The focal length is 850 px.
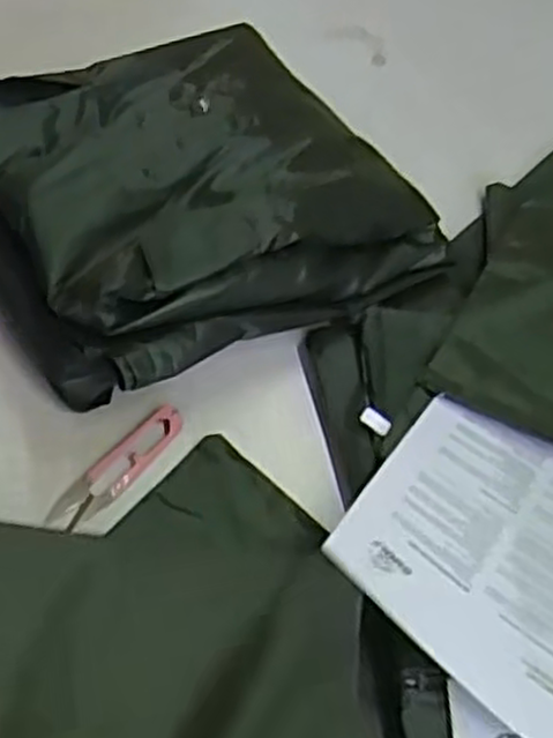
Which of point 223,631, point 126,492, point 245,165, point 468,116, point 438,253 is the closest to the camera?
point 223,631

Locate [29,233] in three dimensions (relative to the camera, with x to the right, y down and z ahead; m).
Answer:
(-0.153, -0.083, 0.506)

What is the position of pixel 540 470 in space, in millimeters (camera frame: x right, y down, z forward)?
(153, 58, 545)

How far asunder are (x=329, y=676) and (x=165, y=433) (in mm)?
174

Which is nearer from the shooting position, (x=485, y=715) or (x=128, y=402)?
(x=485, y=715)

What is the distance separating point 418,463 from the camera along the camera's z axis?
527 mm

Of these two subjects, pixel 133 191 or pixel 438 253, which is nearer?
pixel 133 191

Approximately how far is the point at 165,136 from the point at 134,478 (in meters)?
0.222

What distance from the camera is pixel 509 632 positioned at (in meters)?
0.476

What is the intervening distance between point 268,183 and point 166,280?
112 mm

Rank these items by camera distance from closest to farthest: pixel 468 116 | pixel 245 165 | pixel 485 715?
pixel 485 715 < pixel 245 165 < pixel 468 116

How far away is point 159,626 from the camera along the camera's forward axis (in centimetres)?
37.2

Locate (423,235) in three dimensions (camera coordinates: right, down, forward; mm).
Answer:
(104, -99, 641)

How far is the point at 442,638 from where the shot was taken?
466 millimetres

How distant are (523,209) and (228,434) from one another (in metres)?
0.314

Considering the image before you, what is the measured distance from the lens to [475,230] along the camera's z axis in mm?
684

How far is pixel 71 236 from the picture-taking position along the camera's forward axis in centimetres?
50.5

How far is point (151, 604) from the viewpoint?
37.6 centimetres

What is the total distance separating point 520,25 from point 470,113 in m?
0.131

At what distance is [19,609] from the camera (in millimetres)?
355

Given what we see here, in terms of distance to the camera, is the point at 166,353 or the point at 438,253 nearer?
the point at 166,353

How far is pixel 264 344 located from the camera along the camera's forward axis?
587 mm

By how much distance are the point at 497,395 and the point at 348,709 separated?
8.98 inches
